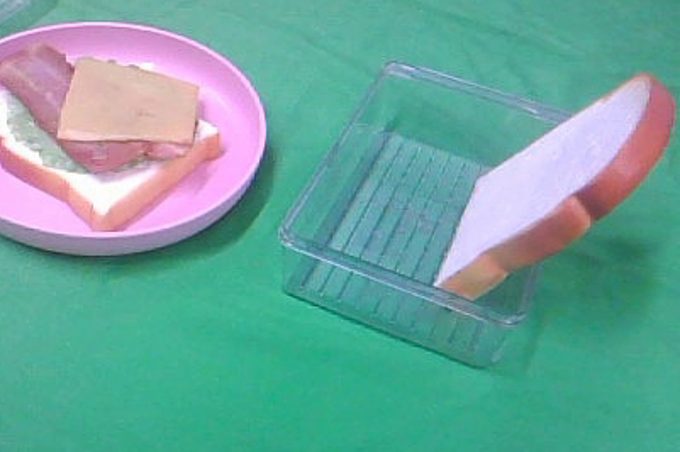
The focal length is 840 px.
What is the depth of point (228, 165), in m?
0.531
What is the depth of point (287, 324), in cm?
46.2
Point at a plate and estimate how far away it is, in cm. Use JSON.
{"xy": [17, 210], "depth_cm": 49.2}
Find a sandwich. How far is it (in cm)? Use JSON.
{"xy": [104, 134], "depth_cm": 49.8}
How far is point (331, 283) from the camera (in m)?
0.452
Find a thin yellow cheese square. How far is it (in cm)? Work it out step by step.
Position in the image: (116, 104)
Opposite edges: (64, 98), (198, 102)
Size in pixels = √((198 − 64)² + (102 − 98)²) = 134 px
Real size ≈ 8.2 cm
Depth = focal length × real size ÷ size in pixels = 840 × 8.2 ÷ 134 = 51.4 cm
